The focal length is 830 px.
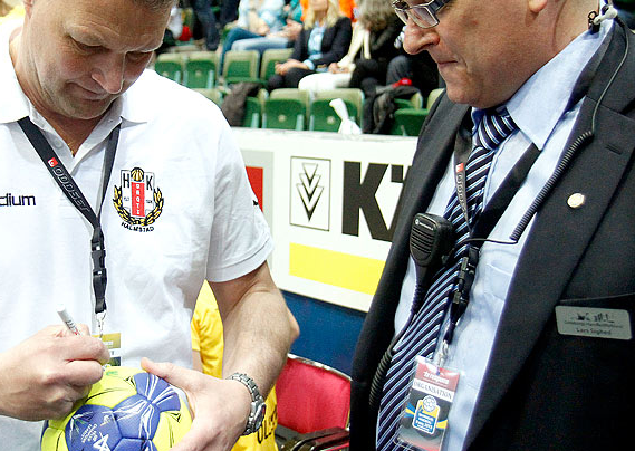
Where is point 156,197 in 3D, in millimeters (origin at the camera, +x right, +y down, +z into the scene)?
(-263, -46, 1337)

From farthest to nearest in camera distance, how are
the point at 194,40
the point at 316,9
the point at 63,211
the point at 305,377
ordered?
the point at 194,40, the point at 316,9, the point at 305,377, the point at 63,211

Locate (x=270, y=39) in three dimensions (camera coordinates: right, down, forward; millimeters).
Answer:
(-462, -1839, 8079)

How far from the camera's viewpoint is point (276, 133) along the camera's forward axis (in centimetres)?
401

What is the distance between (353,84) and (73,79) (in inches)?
184

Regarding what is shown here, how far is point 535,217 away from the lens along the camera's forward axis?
4.21ft

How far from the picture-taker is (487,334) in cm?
134

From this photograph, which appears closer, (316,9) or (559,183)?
(559,183)

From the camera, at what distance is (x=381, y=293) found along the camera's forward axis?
1.59 metres

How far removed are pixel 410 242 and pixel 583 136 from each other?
383mm

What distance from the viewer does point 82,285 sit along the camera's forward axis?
50.0 inches

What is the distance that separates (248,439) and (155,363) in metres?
1.56

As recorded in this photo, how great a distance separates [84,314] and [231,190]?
35 cm

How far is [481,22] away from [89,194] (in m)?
0.68

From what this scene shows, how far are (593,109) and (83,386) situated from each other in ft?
2.75

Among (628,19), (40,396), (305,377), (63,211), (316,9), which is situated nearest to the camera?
(40,396)

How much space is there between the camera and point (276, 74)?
6794 millimetres

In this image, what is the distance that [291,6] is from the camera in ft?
28.0

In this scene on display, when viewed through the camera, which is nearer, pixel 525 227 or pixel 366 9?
pixel 525 227

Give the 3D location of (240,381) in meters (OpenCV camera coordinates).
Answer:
(-0.12, 0.24, 1.31)

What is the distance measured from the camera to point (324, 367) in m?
3.09

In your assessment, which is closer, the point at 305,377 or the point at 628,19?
the point at 305,377

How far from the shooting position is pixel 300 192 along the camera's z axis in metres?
3.89
